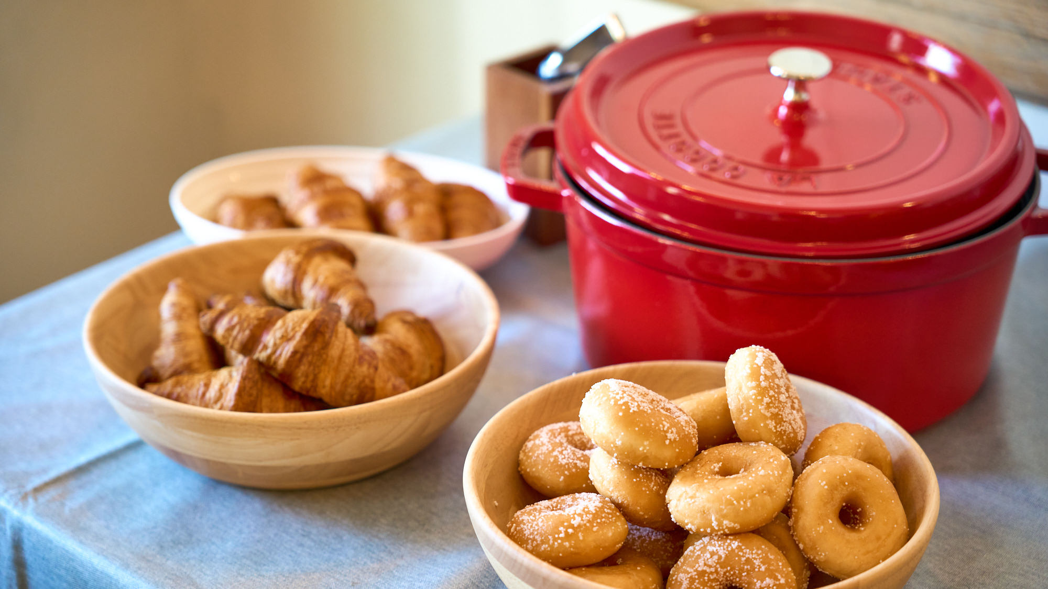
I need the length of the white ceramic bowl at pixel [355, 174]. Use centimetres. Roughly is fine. I'd guess 28 centimetres.
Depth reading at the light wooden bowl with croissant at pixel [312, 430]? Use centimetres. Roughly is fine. The light wooden bowl with croissant at pixel [312, 430] sits about 72 centimetres away.
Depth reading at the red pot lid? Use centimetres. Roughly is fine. I'd say 79 centimetres.
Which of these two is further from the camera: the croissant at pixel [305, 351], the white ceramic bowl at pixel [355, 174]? The white ceramic bowl is farther.
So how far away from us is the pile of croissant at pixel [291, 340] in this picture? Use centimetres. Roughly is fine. It's 74 centimetres away.
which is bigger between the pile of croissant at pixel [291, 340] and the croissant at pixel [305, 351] The pile of croissant comes out bigger.
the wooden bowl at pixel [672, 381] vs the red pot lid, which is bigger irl The red pot lid is larger.
